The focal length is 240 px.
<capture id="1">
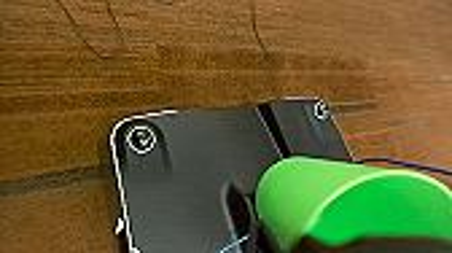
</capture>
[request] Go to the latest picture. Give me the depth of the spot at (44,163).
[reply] The depth is 0.65 metres.
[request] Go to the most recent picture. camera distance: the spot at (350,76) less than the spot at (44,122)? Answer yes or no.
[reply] no
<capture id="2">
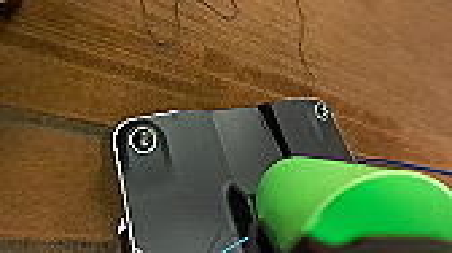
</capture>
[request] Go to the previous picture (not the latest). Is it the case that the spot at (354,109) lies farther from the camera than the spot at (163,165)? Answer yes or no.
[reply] yes
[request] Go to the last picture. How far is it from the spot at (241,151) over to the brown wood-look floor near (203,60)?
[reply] That's roughly 0.51 metres.
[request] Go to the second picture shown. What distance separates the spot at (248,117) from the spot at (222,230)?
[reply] About 0.30 metres.
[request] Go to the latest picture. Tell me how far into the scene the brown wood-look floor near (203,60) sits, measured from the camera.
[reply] 0.97 metres or so.
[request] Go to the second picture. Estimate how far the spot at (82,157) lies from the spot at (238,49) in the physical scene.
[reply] roughly 0.74 metres
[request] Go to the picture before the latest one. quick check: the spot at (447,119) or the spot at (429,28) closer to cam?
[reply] The spot at (447,119), by the look of it.
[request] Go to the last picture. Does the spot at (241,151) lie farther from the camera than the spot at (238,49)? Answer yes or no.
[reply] no
